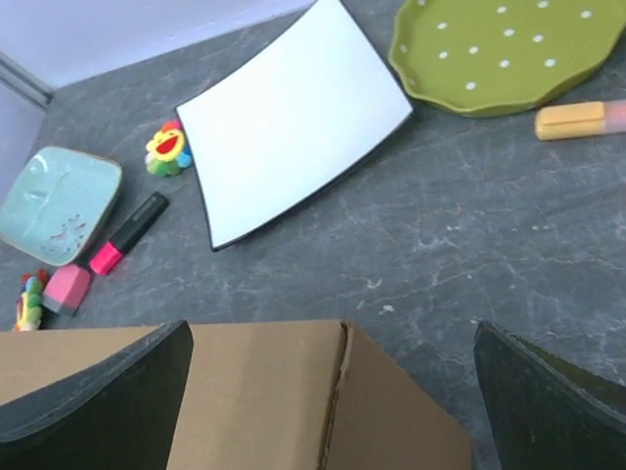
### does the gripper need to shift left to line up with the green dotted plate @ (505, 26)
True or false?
false

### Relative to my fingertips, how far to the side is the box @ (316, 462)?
left: 0.005 metres

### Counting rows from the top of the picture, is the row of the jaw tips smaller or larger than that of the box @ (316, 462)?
smaller

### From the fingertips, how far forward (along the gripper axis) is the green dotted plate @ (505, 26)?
approx. 0.334 metres

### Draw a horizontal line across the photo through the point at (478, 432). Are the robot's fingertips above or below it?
above

